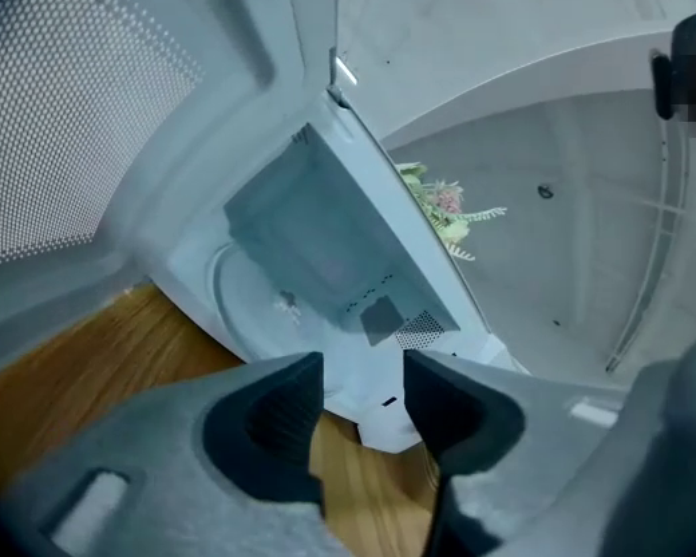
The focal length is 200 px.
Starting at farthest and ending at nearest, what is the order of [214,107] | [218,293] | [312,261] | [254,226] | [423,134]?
1. [423,134]
2. [312,261]
3. [254,226]
4. [218,293]
5. [214,107]

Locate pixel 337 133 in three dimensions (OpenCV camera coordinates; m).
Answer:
(-0.009, -0.108, 0.129)

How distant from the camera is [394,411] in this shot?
0.25 m

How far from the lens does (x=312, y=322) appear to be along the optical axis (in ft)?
1.10

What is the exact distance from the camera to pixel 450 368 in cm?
6.9

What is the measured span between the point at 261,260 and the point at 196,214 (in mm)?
181

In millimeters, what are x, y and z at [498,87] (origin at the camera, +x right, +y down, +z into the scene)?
(829, -1058, 653)

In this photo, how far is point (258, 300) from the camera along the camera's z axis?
25.2 cm

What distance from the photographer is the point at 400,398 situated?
258 mm

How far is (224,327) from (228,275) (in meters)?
0.07

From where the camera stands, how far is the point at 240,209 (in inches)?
11.43

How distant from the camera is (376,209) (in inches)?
6.23

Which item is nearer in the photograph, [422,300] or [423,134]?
[422,300]

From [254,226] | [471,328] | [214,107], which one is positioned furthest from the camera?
[254,226]

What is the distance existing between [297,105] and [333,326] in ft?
1.13

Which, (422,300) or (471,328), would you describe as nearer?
(471,328)

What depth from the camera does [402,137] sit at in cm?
197.5

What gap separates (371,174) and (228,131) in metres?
0.10

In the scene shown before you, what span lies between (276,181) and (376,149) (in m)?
0.24

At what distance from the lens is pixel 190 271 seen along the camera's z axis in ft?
0.56

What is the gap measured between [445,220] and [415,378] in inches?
8.57

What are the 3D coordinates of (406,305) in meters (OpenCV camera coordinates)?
(0.097, 0.048, 0.332)

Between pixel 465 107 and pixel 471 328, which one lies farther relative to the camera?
pixel 465 107
